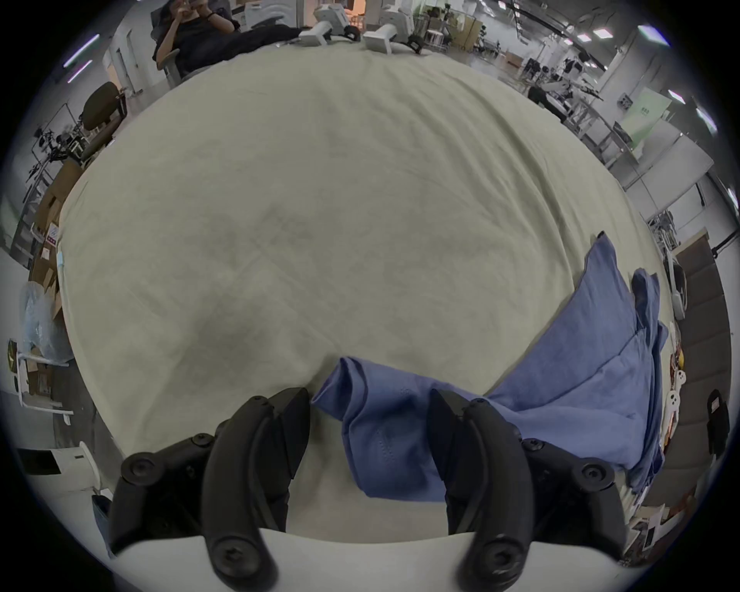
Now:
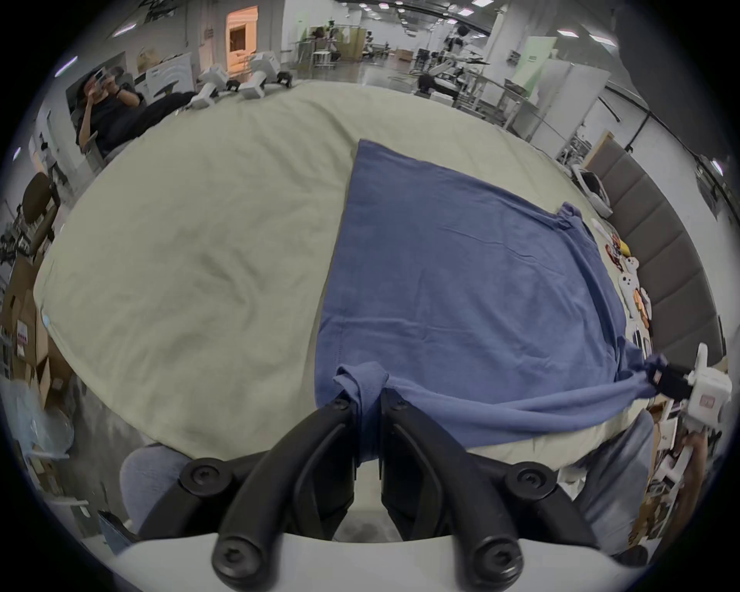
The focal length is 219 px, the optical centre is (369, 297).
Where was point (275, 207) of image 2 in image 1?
[457, 231]
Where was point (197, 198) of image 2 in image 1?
[311, 155]
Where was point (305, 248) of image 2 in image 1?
[501, 330]
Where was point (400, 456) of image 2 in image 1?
on the gripper
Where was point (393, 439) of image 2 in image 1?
on the gripper
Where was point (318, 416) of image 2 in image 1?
on the gripper
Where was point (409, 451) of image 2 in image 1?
on the gripper
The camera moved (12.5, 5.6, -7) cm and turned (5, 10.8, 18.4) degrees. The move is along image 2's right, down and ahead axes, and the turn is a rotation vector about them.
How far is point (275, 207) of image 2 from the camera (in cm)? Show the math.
In image 1: (457, 231)
Lens distortion: too large to triangulate
Depth by eye ≈ 22.1 cm
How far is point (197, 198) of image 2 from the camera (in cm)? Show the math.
In image 1: (311, 155)
Lens distortion: too large to triangulate
Depth by eye ≈ 21.3 cm
